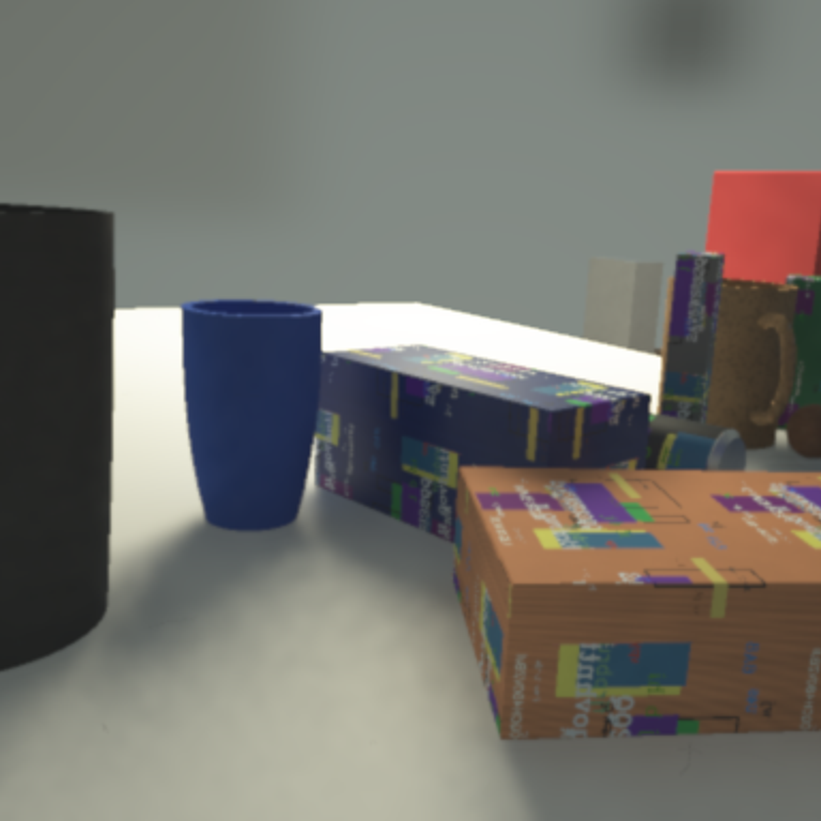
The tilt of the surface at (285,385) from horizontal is 87°.
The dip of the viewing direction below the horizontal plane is 13°.
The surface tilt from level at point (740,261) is 90°.
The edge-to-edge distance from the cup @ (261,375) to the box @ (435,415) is 0.023 meters.
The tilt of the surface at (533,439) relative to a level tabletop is 90°.
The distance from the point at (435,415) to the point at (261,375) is 0.087 meters.
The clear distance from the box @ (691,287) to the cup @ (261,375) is 0.213 meters.
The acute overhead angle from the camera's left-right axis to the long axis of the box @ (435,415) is 49°.
